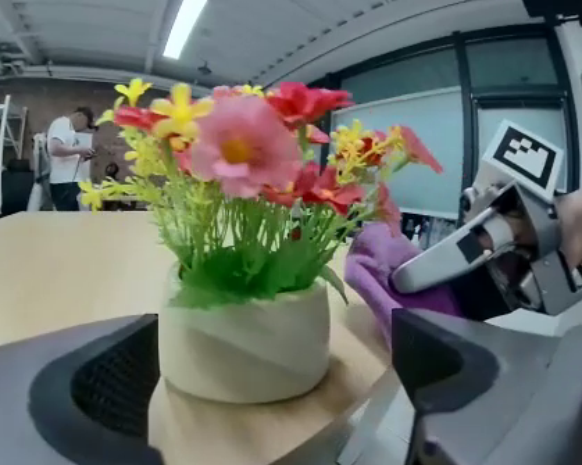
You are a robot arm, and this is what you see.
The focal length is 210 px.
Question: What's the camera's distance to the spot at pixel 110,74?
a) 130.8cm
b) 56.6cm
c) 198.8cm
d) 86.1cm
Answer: c

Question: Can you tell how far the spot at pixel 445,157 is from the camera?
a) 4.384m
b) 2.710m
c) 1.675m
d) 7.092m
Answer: c

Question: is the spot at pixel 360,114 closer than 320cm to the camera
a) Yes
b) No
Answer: a

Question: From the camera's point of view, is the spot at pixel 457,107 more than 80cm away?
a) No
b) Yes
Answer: b

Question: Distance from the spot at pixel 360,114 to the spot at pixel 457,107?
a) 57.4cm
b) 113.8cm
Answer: b

